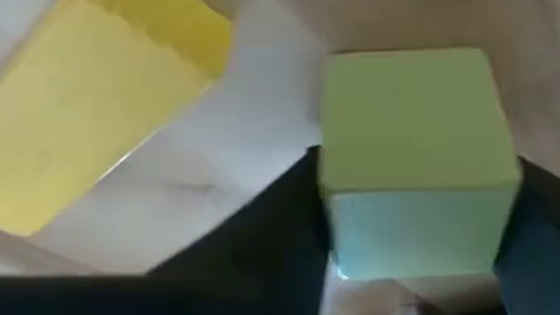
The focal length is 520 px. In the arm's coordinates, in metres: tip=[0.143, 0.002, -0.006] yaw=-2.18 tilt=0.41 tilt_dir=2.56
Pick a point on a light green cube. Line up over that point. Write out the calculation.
Light green cube: at (420, 178)
Going straight down, the gripper lands at: (403, 171)
Error right in the image: about -0.001 m
Error up in the image: about 0.024 m
Image right, in the arm's axes = (cos(yaw), sin(yaw)) = (cos(-2.18), sin(-2.18)) = (-0.572, -0.820)
Image up, in the arm's axes = (-sin(yaw), cos(yaw)) = (0.820, -0.572)
Move = error right * image right + error up * image up = -0.001 * (-0.572, -0.820) + 0.024 * (0.820, -0.572) = (0.020, -0.013) m
Goal = tip + move = (0.143, 0.002) + (0.020, -0.013) = (0.163, -0.011) m
Distance to move = sqrt(0.020^2 + (-0.013)^2) = 0.024 m
Lined up to begin with (within 0.02 m)? 0.024 >= 0.02, so no
